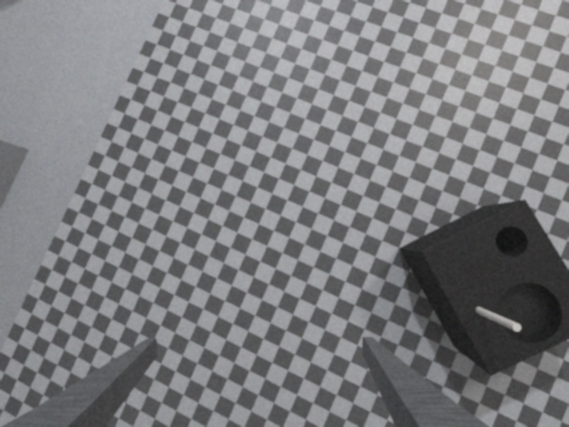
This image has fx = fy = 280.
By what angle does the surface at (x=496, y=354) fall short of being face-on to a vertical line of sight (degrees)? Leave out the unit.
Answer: 0
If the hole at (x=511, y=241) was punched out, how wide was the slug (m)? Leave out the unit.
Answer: 0.023
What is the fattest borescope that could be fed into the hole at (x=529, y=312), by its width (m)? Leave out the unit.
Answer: 0.044
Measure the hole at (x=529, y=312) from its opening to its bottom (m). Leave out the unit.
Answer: 0.009
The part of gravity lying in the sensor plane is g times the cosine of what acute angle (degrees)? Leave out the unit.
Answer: 84
